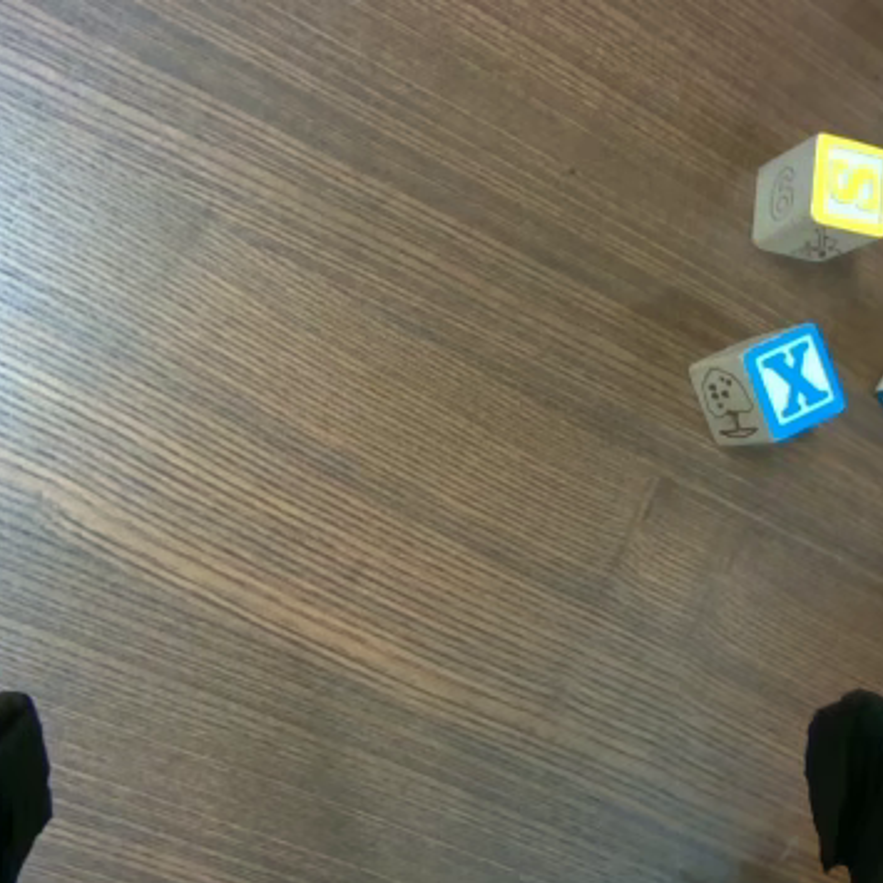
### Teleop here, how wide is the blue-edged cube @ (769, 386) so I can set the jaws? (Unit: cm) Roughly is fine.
4

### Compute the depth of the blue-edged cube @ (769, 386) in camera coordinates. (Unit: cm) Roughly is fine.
25

